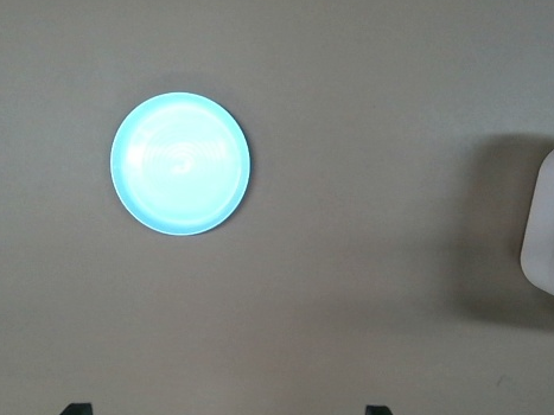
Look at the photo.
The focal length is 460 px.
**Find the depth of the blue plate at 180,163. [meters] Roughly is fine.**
0.61 meters

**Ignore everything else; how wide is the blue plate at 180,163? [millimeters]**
184 millimeters

